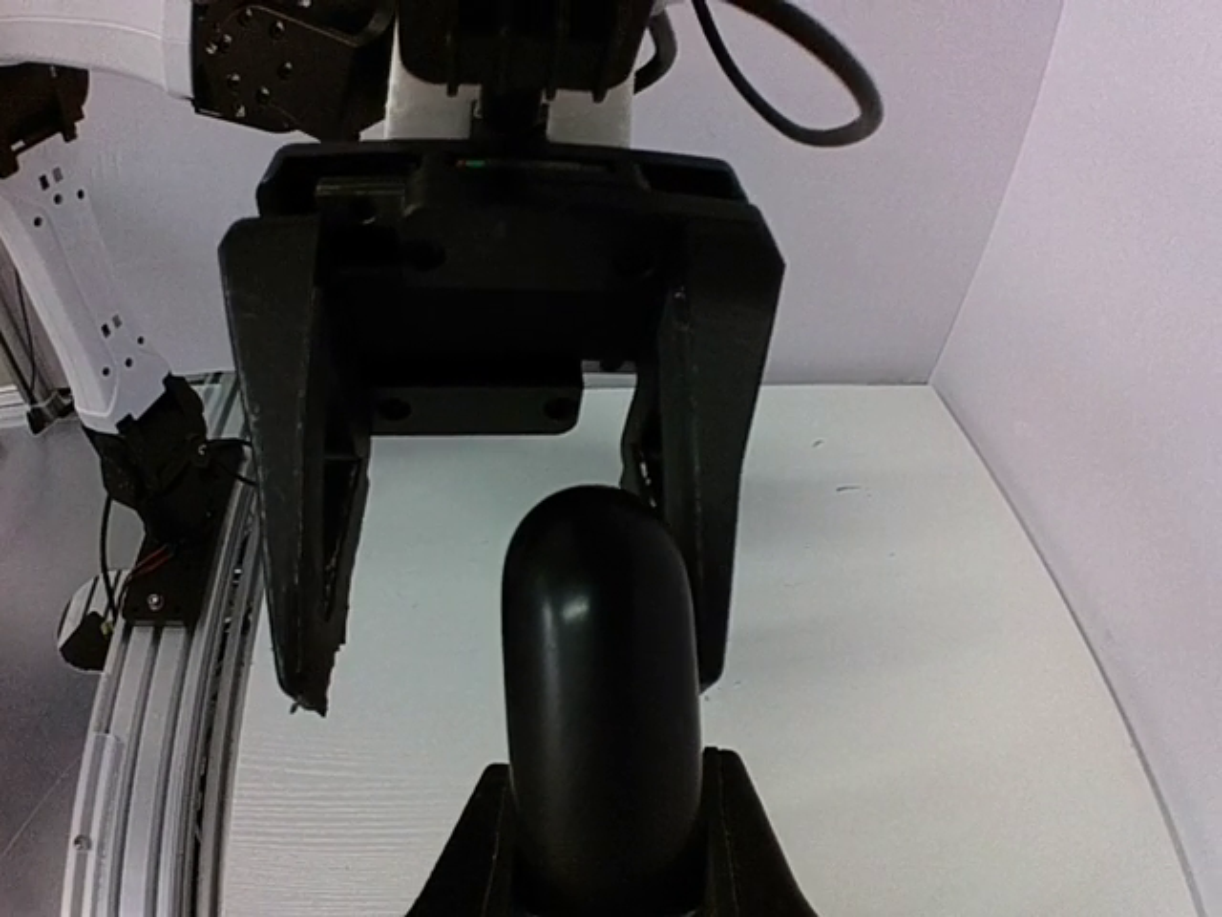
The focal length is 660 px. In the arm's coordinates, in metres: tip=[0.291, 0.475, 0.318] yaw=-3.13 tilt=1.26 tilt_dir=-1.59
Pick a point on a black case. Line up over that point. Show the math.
Black case: pixel (594, 650)
Where the gripper would land: (593, 794)
Gap right in the picture ≈ -0.003 m
Gap up in the picture ≈ 0.004 m
Picture right, in the arm's axes = (cos(yaw), sin(yaw)) = (cos(-3.13), sin(-3.13)) = (-1.000, -0.012)
Picture up, in the arm's axes = (-sin(yaw), cos(yaw)) = (0.012, -1.000)
Move = gap right × picture right + gap up × picture up = -0.003 × (-1.000, -0.012) + 0.004 × (0.012, -1.000) = (0.003, -0.004) m
Target = tip + move = (0.291, 0.475) + (0.003, -0.004) = (0.294, 0.471) m
Length of the move = √(0.003² + (-0.004)²) = 0.005 m
Lined up before moving (within 0.02 m)? 0.005 < 0.02, so yes
